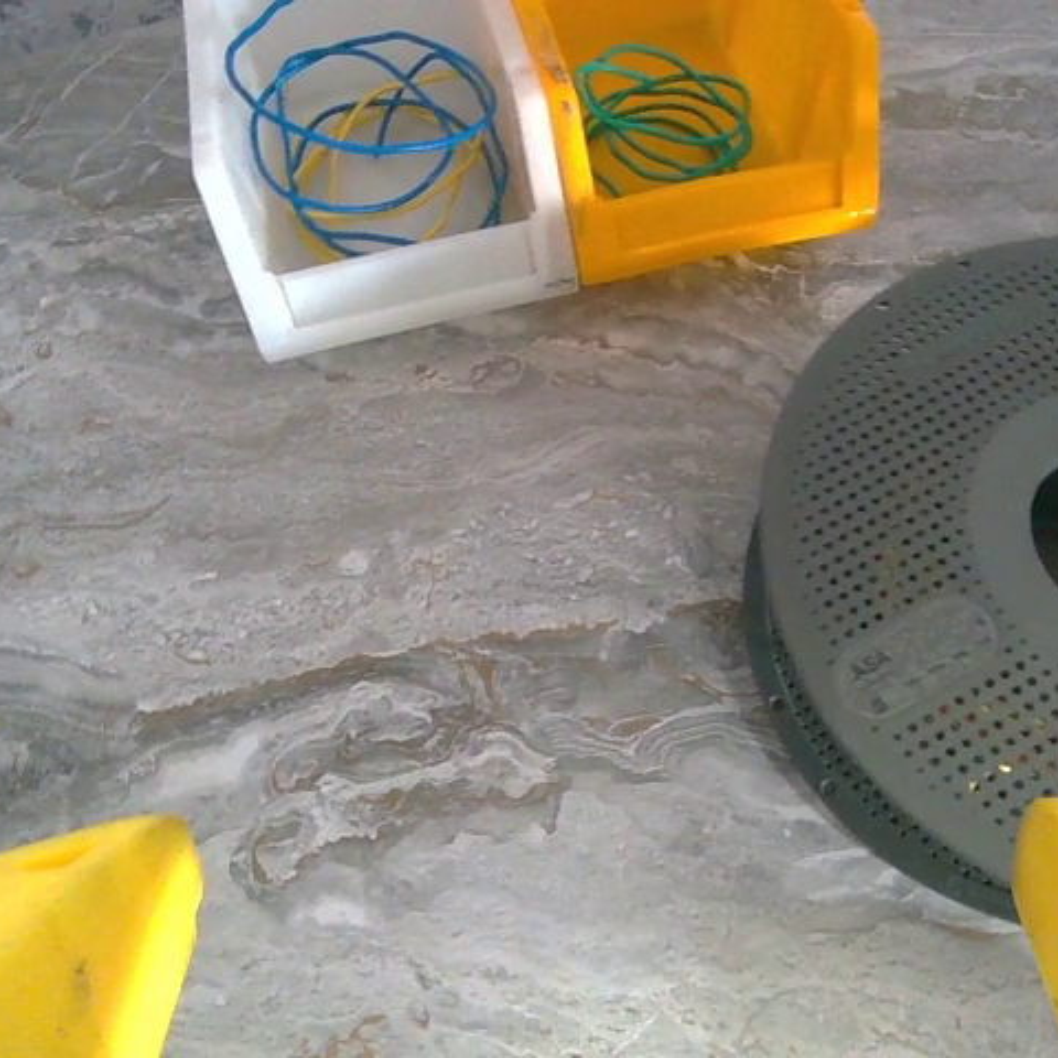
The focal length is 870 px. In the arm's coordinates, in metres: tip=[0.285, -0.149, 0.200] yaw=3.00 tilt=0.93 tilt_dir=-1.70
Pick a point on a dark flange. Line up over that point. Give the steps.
Dark flange: at (1012, 607)
Going straight down, the gripper lands at: (608, 937)
Error right in the image ~ 0.106 m
Error up in the image ~ 0.076 m
Image right, in the arm's axes = (cos(yaw), sin(yaw)) = (cos(3.00), sin(3.00)) = (-0.990, 0.141)
Image up, in the arm's axes = (-sin(yaw), cos(yaw)) = (-0.141, -0.990)
Move = error right * image right + error up * image up = 0.106 * (-0.990, 0.141) + 0.076 * (-0.141, -0.990) = (-0.116, -0.060) m
New position = tip + move = (0.285, -0.149) + (-0.116, -0.060) = (0.169, -0.209) m
Distance to move = sqrt((-0.116)**2 + (-0.060)**2) = 0.131 m
Lined up before moving (within 0.02 m)? 0.131 >= 0.02, so no
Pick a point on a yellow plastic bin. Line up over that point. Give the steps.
Yellow plastic bin: at (803, 56)
Going straight down, the gripper lands at: (608, 937)
Error right in the image ~ 0.081 m
Error up in the image ~ 0.319 m
Image right, in the arm's axes = (cos(yaw), sin(yaw)) = (cos(3.00), sin(3.00)) = (-0.990, 0.141)
Image up, in the arm's axes = (-sin(yaw), cos(yaw)) = (-0.141, -0.990)
Move = error right * image right + error up * image up = 0.081 * (-0.990, 0.141) + 0.319 * (-0.141, -0.990) = (-0.125, -0.304) m
New position = tip + move = (0.285, -0.149) + (-0.125, -0.304) = (0.160, -0.453) m
Distance to move = sqrt((-0.125)**2 + (-0.304)**2) = 0.329 m
Lined up before moving (within 0.02 m)? 0.329 >= 0.02, so no
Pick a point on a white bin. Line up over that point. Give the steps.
White bin: at (307, 303)
Going straight down, the gripper lands at: (608, 937)
Error right in the image ~ -0.107 m
Error up in the image ~ 0.205 m
Image right, in the arm's axes = (cos(yaw), sin(yaw)) = (cos(3.00), sin(3.00)) = (-0.990, 0.141)
Image up, in the arm's axes = (-sin(yaw), cos(yaw)) = (-0.141, -0.990)
Move = error right * image right + error up * image up = -0.107 * (-0.990, 0.141) + 0.205 * (-0.141, -0.990) = (0.077, -0.218) m
New position = tip + move = (0.285, -0.149) + (0.077, -0.218) = (0.362, -0.367) m
Distance to move = sqrt(0.077**2 + (-0.218)**2) = 0.231 m
Lined up before moving (within 0.02 m)? 0.231 >= 0.02, so no
